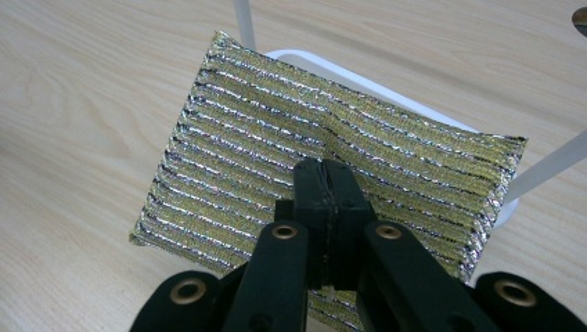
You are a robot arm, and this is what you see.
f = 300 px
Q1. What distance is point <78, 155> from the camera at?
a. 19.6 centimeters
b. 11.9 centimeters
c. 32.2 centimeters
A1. a

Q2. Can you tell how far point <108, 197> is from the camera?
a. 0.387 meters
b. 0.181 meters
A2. b

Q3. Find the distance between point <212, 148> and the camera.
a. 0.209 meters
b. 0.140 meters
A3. b

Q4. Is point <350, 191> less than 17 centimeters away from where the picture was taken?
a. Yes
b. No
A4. a

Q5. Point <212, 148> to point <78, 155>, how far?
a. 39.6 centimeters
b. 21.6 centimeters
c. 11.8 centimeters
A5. c

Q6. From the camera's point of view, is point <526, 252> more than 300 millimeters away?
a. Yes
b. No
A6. b

